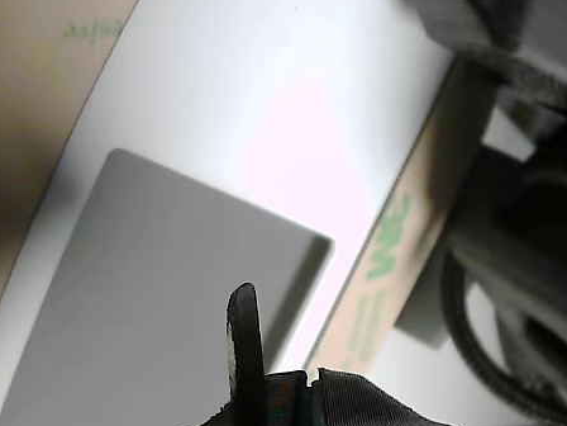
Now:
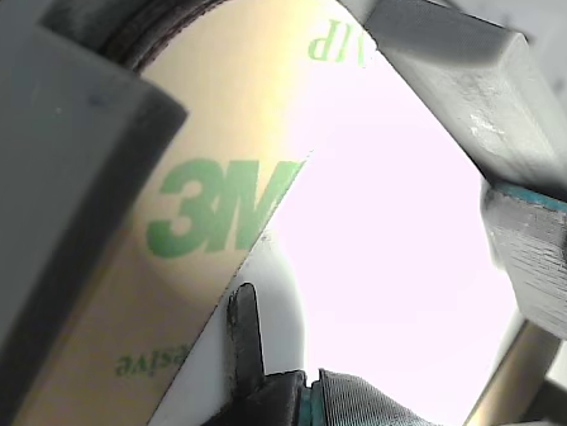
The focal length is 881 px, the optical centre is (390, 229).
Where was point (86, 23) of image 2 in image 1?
out of view
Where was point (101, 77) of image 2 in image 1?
out of view
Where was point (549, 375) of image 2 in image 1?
[484, 140]
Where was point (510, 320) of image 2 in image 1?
[431, 66]
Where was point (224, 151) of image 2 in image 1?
out of view
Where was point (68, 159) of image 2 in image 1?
out of view
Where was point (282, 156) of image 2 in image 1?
out of view
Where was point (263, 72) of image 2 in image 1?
out of view
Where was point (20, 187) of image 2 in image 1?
out of view
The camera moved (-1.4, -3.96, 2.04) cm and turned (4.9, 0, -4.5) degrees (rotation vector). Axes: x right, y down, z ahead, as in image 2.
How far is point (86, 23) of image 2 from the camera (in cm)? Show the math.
Match in image 1: out of view, so can't triangulate
Depth ~ 8.2 cm
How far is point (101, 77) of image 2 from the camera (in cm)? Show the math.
Match in image 1: out of view, so can't triangulate
Depth ~ 6.8 cm
